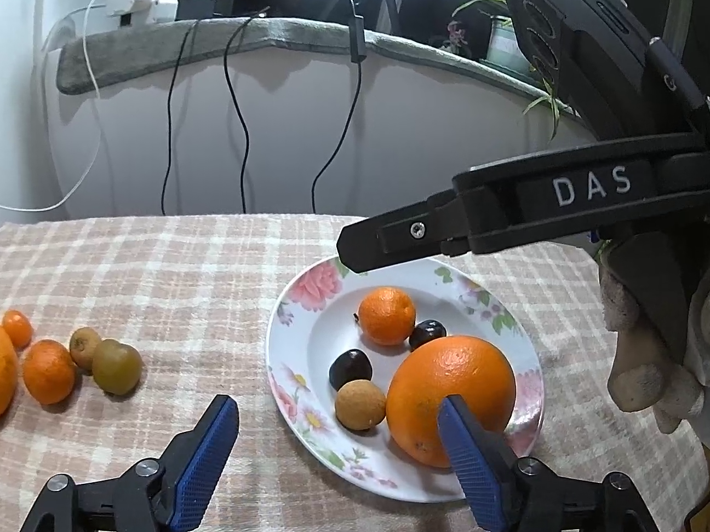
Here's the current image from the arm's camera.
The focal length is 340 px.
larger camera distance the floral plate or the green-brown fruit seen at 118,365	the floral plate
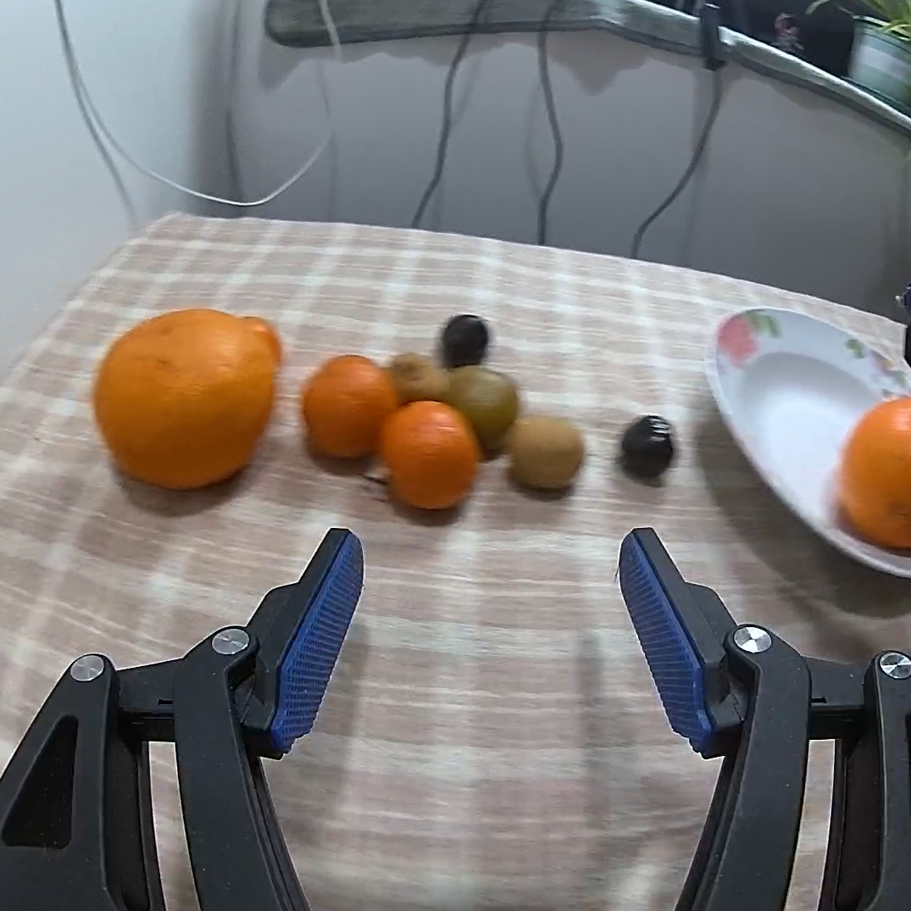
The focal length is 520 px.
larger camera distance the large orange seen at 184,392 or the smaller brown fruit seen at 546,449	the smaller brown fruit
